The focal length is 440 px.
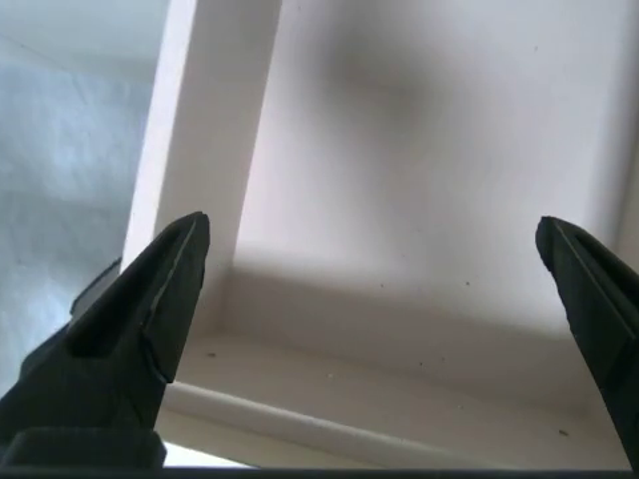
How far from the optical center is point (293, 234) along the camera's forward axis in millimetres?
403

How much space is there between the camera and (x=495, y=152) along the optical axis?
1.208ft

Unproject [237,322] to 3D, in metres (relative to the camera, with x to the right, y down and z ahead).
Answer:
(-0.076, 0.078, 0.409)

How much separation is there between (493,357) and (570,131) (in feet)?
0.664

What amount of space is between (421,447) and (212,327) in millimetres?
220

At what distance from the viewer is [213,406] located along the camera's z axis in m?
0.261

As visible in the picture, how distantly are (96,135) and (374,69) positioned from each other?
67.4cm

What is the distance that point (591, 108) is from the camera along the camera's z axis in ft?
1.138

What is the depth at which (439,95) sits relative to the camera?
377 millimetres

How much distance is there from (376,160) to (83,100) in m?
0.720

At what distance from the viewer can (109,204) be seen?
85.4 centimetres

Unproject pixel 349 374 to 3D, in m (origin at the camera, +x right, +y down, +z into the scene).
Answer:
(0.024, 0.108, 0.347)

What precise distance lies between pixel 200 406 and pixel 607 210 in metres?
0.342

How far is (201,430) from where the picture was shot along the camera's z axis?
246 millimetres

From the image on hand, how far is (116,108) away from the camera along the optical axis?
848 millimetres

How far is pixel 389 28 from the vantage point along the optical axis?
0.386m

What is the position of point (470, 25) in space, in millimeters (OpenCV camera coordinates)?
(131, -186, 369)

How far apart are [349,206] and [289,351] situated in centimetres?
13.8
